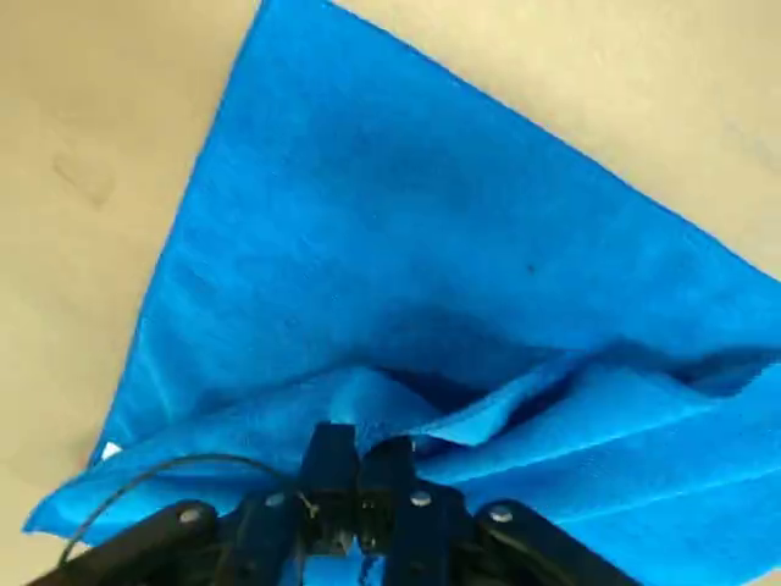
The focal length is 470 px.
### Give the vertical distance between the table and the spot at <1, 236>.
around 0.0 inches

